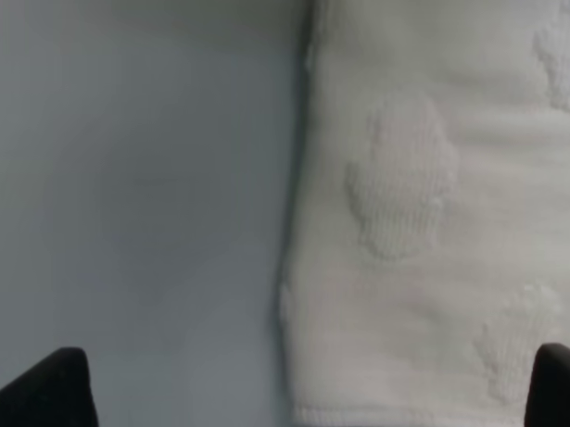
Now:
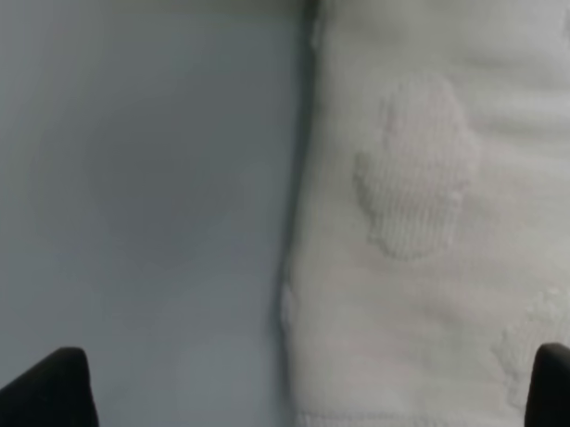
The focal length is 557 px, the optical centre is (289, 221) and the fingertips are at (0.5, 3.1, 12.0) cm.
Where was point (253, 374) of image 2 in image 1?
[253, 370]
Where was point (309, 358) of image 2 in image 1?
[305, 353]
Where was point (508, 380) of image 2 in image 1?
[488, 372]
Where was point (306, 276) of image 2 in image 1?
[302, 276]
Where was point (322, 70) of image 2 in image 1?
[315, 89]
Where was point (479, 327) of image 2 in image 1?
[461, 322]
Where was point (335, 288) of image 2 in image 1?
[329, 287]
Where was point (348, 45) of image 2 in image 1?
[339, 66]
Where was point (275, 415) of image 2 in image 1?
[274, 409]
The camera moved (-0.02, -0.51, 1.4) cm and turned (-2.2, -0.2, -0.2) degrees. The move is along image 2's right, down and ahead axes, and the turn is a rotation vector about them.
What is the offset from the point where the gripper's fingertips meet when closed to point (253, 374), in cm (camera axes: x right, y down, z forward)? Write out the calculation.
Same point in image 1: (253, 370)
Lens distortion: small
Without the rotation = (253, 370) rotated by (2.2, 0.2, 0.2) degrees = (255, 347)
Parallax in y = 347 - 374 = -27 px
Pixels from centre = 347 - 221 = 126 px
Depth = (focal length * move down - pixels from centre * move ahead) / parallax = (557 * (-0.51) - 126 * 1.4) / (-27) = (-284.07 - 176.4) / (-27) = -460.47 / (-27) = 17.1 cm
Right of the camera = (x - centre x) * depth / focal length = (253 - 289) * 17.1 / 557 = -1.1 cm
Down from the camera = (y - centre y) * depth / focal length = (374 - 221) * 17.1 / 557 = 4.7 cm
Offset = (right, down, depth) - fingertips = (-1.1, 4.7, 17.1) - (0.5, 3.1, 12.0) = (-1.6, 1.6, 5.1) cm
Would closing now pinch that exact spot? no
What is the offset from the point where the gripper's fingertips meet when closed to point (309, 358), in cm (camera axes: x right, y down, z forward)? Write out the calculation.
Same point in image 1: (305, 353)
Lens distortion: small
Without the rotation = (305, 353) rotated by (2.2, 0.2, 0.2) degrees = (306, 331)
Parallax in y = 331 - 358 = -27 px
Pixels from centre = 331 - 221 = 110 px
Depth = (focal length * move down - pixels from centre * move ahead) / parallax = (557 * (-0.51) - 110 * 1.4) / (-27) = (-284.07 - 154) / (-27) = -438.07 / (-27) = 16.2 cm
Right of the camera = (x - centre x) * depth / focal length = (309 - 289) * 16.2 / 557 = 0.6 cm
Down from the camera = (y - centre y) * depth / focal length = (358 - 221) * 16.2 / 557 = 4.0 cm
Offset = (right, down, depth) - fingertips = (0.6, 4.0, 16.2) - (0.5, 3.1, 12.0) = (0.1, 0.9, 4.2) cm
Would closing now pinch that exact spot? no
